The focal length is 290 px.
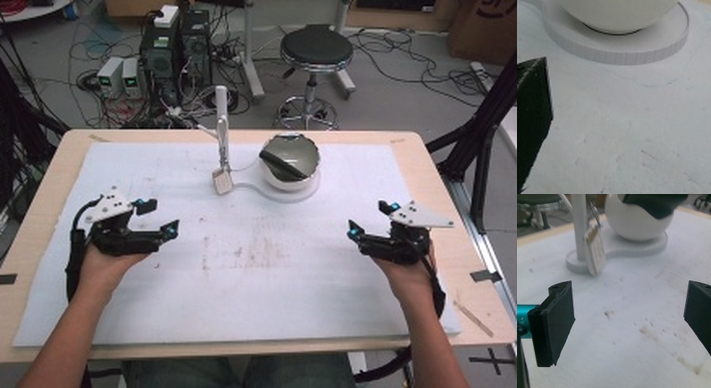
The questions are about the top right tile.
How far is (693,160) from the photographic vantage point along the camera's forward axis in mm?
208

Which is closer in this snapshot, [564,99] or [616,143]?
[616,143]

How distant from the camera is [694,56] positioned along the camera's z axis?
29.8 centimetres

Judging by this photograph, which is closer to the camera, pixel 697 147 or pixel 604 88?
pixel 697 147

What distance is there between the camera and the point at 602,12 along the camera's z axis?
9.70 inches

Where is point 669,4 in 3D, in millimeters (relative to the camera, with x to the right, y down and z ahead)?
(51, -84, 255)

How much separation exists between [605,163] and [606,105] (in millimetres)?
55

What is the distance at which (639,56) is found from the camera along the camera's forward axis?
27.7cm

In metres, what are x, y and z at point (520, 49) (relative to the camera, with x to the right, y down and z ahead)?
(-0.092, -0.047, 0.284)

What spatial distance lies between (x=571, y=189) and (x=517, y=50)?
0.515 feet

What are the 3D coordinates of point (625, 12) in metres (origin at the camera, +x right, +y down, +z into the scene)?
(0.010, -0.073, 0.243)

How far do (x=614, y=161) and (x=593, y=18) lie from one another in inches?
5.12

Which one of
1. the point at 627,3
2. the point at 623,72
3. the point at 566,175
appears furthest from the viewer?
the point at 623,72

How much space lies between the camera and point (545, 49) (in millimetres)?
287

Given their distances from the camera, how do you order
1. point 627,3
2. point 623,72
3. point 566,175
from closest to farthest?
point 566,175, point 627,3, point 623,72

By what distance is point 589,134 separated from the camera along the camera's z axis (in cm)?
21.8

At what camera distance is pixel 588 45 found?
0.276 meters

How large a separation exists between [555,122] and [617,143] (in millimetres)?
51

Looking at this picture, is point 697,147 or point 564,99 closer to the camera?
point 697,147

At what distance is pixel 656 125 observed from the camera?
9.02 inches

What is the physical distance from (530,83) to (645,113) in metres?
0.152

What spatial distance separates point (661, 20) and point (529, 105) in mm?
256

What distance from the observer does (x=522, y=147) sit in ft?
0.292
